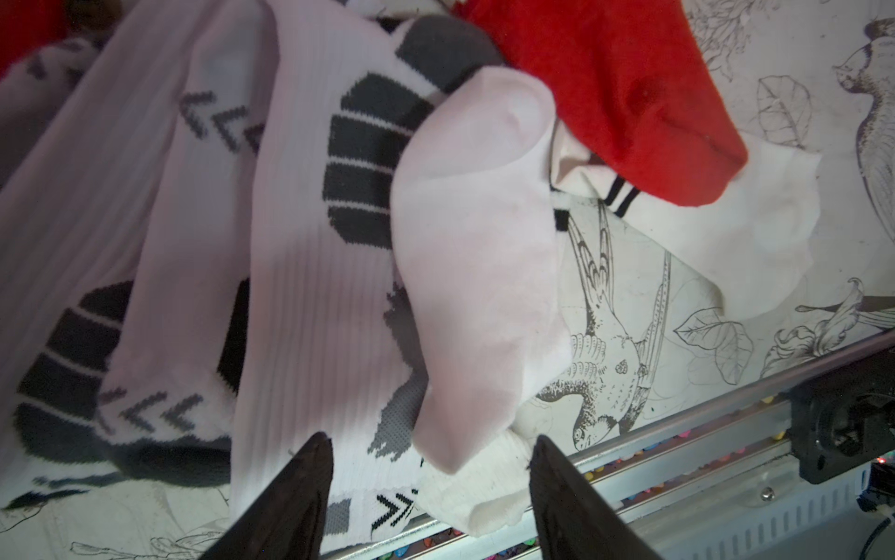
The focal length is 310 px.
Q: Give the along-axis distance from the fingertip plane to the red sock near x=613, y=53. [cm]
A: 10.3 cm.
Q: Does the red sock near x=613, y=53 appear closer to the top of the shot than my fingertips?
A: Yes.
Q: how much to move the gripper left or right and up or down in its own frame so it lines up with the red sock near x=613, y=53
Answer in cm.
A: Right 8.0 cm, up 10.7 cm.
